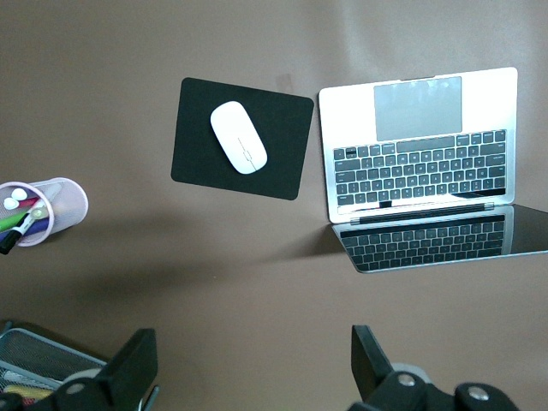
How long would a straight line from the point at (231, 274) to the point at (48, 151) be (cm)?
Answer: 35.4 cm.
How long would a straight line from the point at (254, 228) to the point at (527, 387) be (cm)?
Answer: 57.6 cm.
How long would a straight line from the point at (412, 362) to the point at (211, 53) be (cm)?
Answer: 62.2 cm.
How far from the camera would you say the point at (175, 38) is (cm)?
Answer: 49.3 cm.
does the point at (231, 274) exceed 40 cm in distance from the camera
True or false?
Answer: True.
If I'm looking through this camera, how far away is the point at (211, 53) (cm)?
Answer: 49.7 cm.
